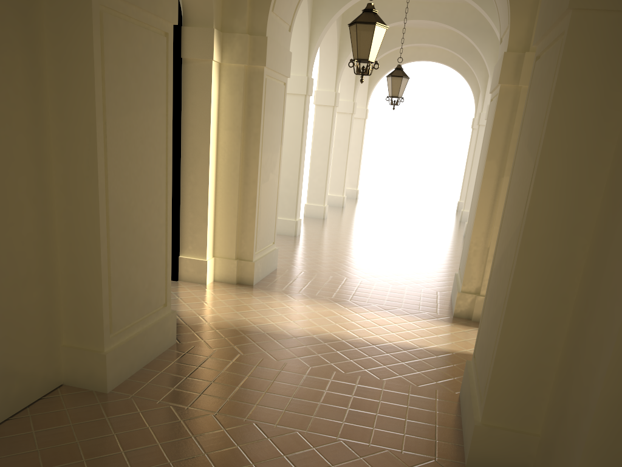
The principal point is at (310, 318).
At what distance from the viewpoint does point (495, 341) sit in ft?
14.7

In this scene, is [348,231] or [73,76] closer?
[73,76]

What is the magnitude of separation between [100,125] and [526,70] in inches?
234

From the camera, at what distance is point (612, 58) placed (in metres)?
3.59

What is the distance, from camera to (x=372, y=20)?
6.30 m

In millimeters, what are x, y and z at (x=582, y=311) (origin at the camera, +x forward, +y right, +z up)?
(3875, 1980, 54)

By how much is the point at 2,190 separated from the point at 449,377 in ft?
16.5

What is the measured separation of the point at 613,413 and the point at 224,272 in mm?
7174

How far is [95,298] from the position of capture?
5.08 meters

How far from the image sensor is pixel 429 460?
15.5 ft

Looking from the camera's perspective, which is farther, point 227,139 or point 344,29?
point 344,29

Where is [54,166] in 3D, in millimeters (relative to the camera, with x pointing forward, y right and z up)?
(4762, -2292, 1361)

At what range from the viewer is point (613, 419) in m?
3.31

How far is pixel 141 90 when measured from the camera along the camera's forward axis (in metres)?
5.15

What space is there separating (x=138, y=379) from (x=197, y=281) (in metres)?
3.85

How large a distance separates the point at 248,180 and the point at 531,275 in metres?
5.95

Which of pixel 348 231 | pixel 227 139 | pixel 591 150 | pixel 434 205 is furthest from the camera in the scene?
pixel 434 205

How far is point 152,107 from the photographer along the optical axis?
212 inches

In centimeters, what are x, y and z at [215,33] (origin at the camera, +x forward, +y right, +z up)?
(804, -144, 431)

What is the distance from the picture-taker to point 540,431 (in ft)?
14.6

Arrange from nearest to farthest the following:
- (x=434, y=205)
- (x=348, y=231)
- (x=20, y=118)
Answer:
(x=20, y=118), (x=348, y=231), (x=434, y=205)

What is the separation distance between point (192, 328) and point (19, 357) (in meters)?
2.71

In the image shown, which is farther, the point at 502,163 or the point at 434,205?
the point at 434,205
